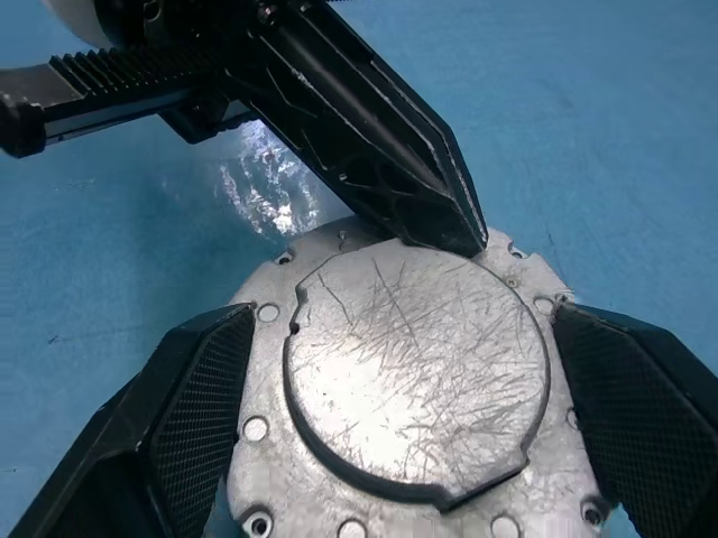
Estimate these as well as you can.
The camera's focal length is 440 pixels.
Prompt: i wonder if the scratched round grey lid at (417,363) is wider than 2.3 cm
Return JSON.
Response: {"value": true}

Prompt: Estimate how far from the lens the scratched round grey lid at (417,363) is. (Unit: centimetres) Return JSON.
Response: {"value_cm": 8.9}

